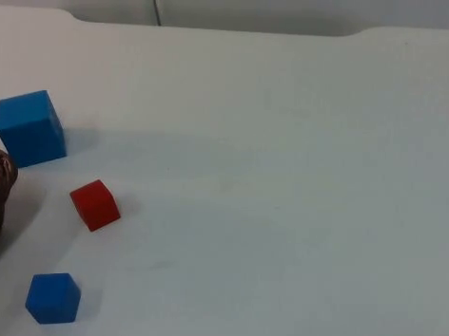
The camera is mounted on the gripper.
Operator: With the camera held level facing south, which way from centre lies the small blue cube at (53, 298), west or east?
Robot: east
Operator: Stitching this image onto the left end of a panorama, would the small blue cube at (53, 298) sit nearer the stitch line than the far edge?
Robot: no
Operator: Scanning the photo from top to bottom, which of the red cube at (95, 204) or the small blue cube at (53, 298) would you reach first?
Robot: the red cube
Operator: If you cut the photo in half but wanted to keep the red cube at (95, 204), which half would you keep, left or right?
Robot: left
